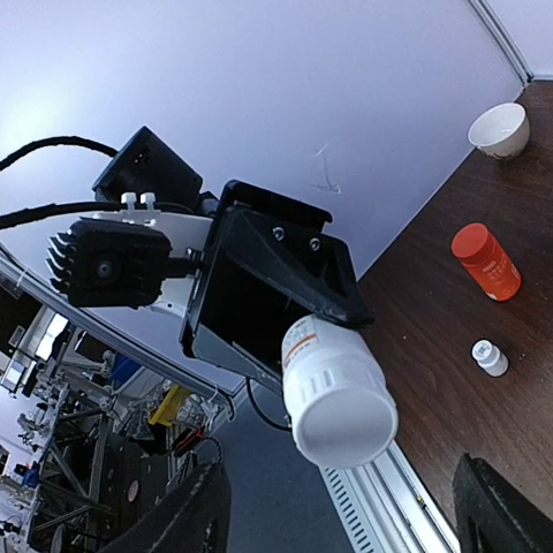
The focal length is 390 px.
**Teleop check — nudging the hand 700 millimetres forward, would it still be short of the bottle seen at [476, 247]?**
No.

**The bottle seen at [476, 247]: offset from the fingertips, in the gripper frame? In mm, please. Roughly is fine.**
Right: 163 millimetres; down: 61 millimetres; forward: 352 millimetres.

